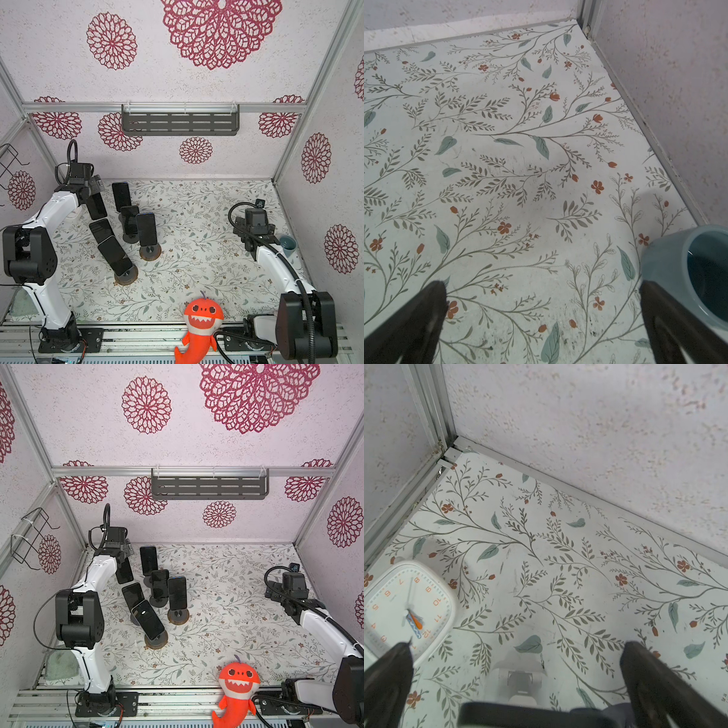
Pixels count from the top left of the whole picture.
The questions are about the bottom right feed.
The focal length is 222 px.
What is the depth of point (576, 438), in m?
0.296
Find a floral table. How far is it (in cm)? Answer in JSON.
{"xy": [565, 554], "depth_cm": 30.2}
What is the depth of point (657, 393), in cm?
21.7
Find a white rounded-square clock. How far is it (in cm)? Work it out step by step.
Location: (402, 607)
Edge pixels: (373, 584), (434, 651)
Size in pixels = sqrt((434 - 373)**2 + (651 - 584)**2) = 91 px
True size ~ 9.2 cm
Distance = focal length * true size / size in pixels = 222 * 9.2 / 91 = 22.4 cm
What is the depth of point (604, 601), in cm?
27.9
